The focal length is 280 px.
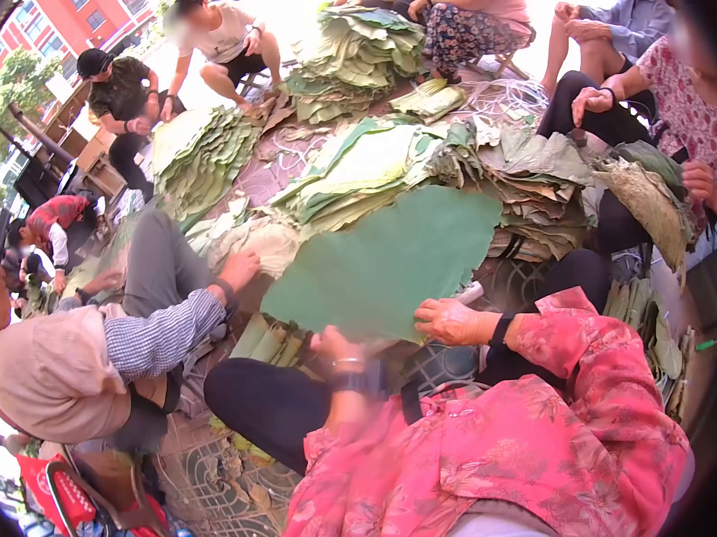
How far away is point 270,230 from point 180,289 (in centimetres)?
36.0

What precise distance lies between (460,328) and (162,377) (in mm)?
599

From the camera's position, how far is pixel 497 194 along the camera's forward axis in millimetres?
554

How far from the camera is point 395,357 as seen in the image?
2.344ft

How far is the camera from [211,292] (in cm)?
50.7

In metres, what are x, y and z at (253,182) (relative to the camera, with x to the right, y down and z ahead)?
(-0.450, -0.368, 1.082)

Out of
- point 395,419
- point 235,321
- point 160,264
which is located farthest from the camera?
point 235,321

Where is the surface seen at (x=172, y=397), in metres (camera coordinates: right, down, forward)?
(-0.427, 0.312, 0.487)

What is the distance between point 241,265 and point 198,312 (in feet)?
0.587

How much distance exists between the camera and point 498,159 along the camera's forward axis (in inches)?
22.13

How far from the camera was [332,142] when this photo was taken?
104.3 cm

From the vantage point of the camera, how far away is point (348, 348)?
1.570ft

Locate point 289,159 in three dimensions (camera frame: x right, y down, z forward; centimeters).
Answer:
(-28.8, -46.0, 107.5)

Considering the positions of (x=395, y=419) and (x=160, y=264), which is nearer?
(x=395, y=419)

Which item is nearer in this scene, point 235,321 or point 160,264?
point 160,264

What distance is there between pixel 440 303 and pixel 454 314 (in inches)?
1.71

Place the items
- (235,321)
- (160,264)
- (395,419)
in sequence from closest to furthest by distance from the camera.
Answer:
(395,419), (160,264), (235,321)

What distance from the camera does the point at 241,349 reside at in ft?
2.364

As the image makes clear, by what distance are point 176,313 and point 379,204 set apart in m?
0.510

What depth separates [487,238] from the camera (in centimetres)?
54.5

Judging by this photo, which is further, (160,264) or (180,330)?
(160,264)

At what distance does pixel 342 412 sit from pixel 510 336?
0.922 ft

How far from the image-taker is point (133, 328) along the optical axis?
334 millimetres
